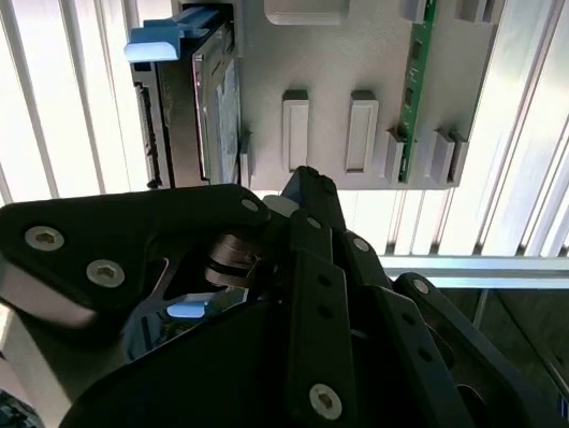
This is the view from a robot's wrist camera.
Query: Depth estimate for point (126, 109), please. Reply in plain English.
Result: Roughly 0.306 meters.
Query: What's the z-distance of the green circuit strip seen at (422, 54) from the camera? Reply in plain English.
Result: About 0.267 meters.
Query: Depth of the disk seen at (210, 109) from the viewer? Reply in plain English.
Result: Its depth is about 0.171 meters.
